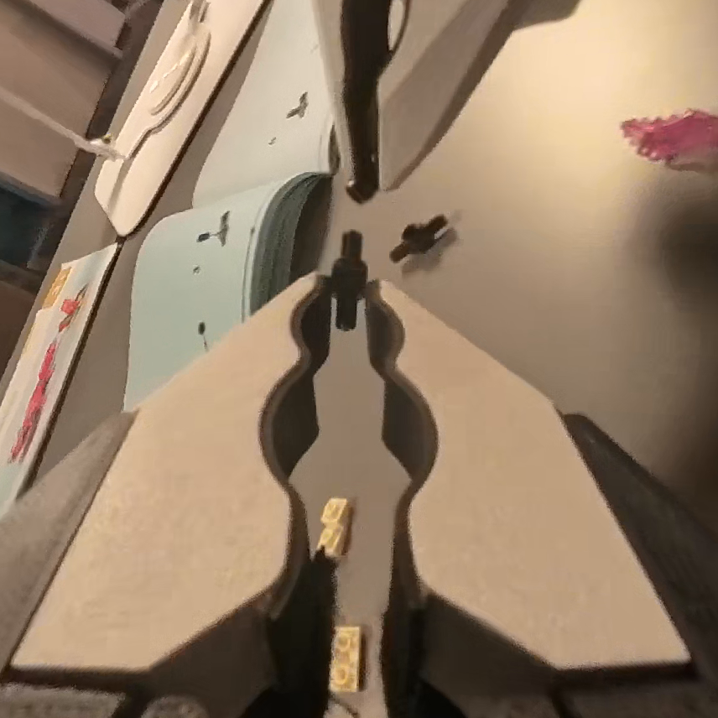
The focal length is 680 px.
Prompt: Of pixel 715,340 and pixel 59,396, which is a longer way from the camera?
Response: pixel 59,396

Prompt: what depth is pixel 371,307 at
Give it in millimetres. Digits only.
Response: 136

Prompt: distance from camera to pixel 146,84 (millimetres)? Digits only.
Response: 566

